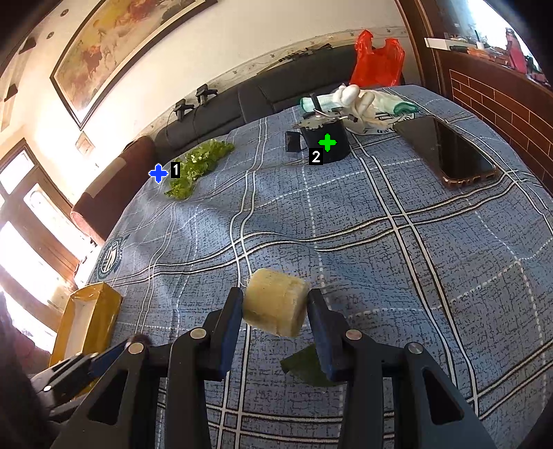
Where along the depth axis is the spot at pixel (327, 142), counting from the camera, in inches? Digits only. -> 9.2
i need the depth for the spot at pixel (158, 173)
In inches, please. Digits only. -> 22.2
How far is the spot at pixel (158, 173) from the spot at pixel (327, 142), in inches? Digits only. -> 21.3
